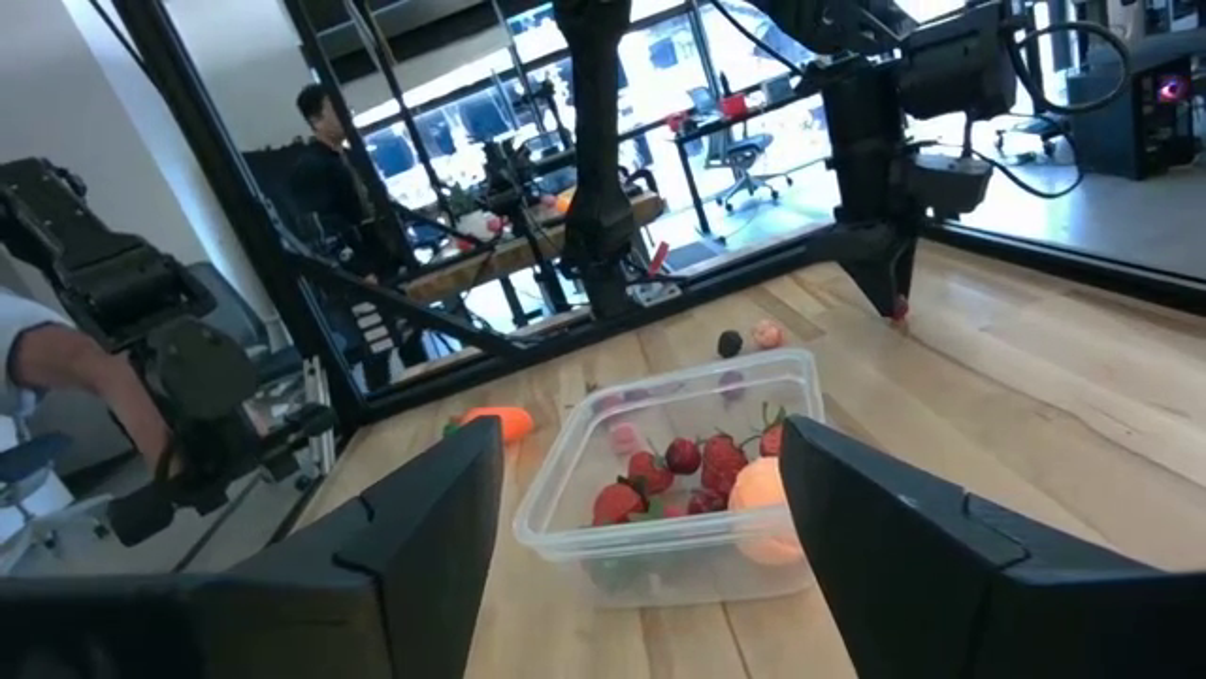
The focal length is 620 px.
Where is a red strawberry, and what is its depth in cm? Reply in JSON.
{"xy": [647, 464], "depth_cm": 41.0}
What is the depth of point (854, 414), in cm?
44.2
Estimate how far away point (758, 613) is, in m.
0.310
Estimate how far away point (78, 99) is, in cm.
302.3
